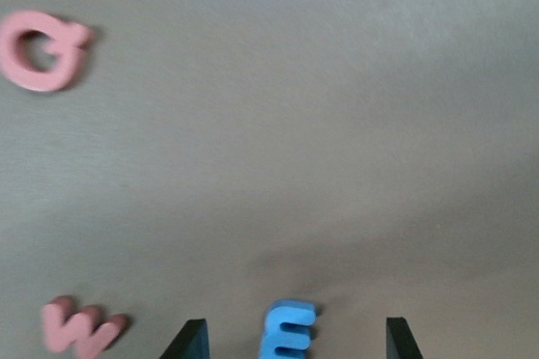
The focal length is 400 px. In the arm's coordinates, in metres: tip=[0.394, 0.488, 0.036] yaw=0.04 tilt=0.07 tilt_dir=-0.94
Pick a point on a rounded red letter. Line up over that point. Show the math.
Rounded red letter: pixel (36, 49)
Going straight down, the gripper lands at: (298, 287)
Gap right in the picture ≈ -0.111 m
Gap up in the picture ≈ 0.118 m
Picture right, in the arm's axes = (cos(yaw), sin(yaw)) = (cos(0.04), sin(0.04)) = (0.999, 0.040)
Picture up, in the arm's axes = (-sin(yaw), cos(yaw)) = (-0.040, 0.999)
Move = gap right × picture right + gap up × picture up = -0.111 × (0.999, 0.040) + 0.118 × (-0.040, 0.999) = (-0.116, 0.113) m
Target = tip + move = (0.394, 0.488) + (-0.116, 0.113) = (0.278, 0.601) m
Distance to move = √((-0.116)² + 0.113²) = 0.162 m
Lined up before moving (within 0.02 m)? 0.162 ≥ 0.02, so no
